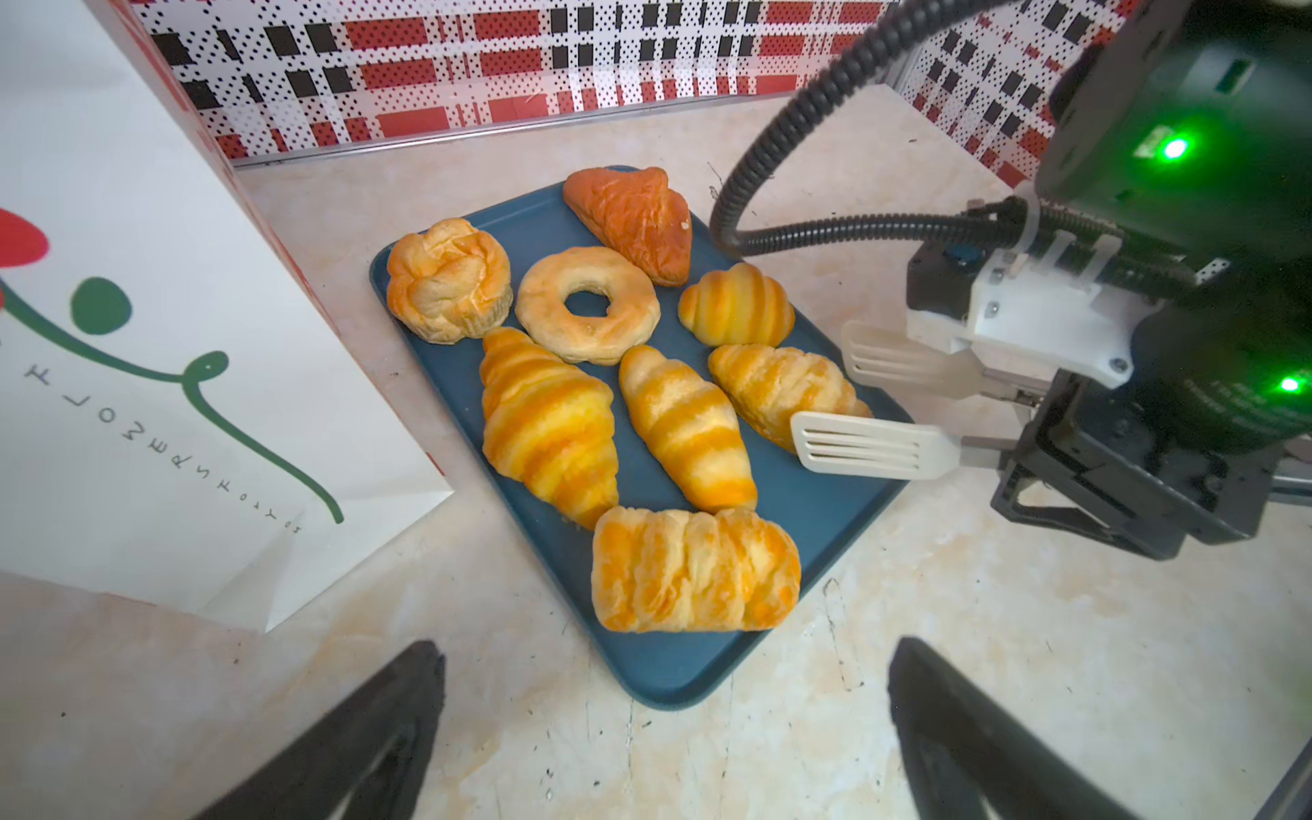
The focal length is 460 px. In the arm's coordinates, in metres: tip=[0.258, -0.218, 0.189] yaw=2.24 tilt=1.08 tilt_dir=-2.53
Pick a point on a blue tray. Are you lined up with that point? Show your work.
Blue tray: at (666, 666)
Going straight down, the gripper lands at: (623, 722)
Error right in the picture ≈ 0.023 m
Error up in the picture ≈ 0.024 m
Picture right, in the arm's axes = (cos(yaw), sin(yaw)) = (cos(2.24), sin(2.24)) = (-0.620, 0.784)
Picture up, in the arm's axes = (-sin(yaw), cos(yaw)) = (-0.784, -0.620)
Move = error right × picture right + error up × picture up = 0.023 × (-0.620, 0.784) + 0.024 × (-0.784, -0.620) = (-0.033, 0.003) m
Goal = tip + move = (0.258, -0.218) + (-0.033, 0.003) = (0.225, -0.215) m
Distance to move = √((-0.033)² + 0.003²) = 0.033 m
Lined up (within 0.02 m)? 0.033 ≥ 0.02, so no
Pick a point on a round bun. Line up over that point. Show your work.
Round bun: at (449, 281)
Going straight down, the gripper lands at: (623, 722)
Error right in the picture ≈ -0.128 m
Error up in the picture ≈ 0.226 m
Picture right, in the arm's axes = (cos(yaw), sin(yaw)) = (cos(2.24), sin(2.24)) = (-0.620, 0.784)
Picture up, in the arm's axes = (-sin(yaw), cos(yaw)) = (-0.784, -0.620)
Move = error right × picture right + error up × picture up = -0.128 × (-0.620, 0.784) + 0.226 × (-0.784, -0.620) = (-0.098, -0.240) m
Goal = tip + move = (0.258, -0.218) + (-0.098, -0.240) = (0.160, -0.458) m
Distance to move = √((-0.098)² + (-0.240)²) = 0.259 m
Lined up before the move (within 0.02 m)? 0.259 ≥ 0.02, so no
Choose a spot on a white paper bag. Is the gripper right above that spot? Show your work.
White paper bag: at (142, 354)
Going straight down, the gripper lands at: (623, 722)
Error right in the picture ≈ -0.154 m
Error up in the picture ≈ 0.079 m
Picture right, in the arm's axes = (cos(yaw), sin(yaw)) = (cos(2.24), sin(2.24)) = (-0.620, 0.784)
Picture up, in the arm's axes = (-sin(yaw), cos(yaw)) = (-0.784, -0.620)
Move = error right × picture right + error up × picture up = -0.154 × (-0.620, 0.784) + 0.079 × (-0.784, -0.620) = (0.034, -0.170) m
Goal = tip + move = (0.258, -0.218) + (0.034, -0.170) = (0.292, -0.388) m
Distance to move = √(0.034² + (-0.170)²) = 0.173 m
Lined up (within 0.02 m)? 0.173 ≥ 0.02, so no
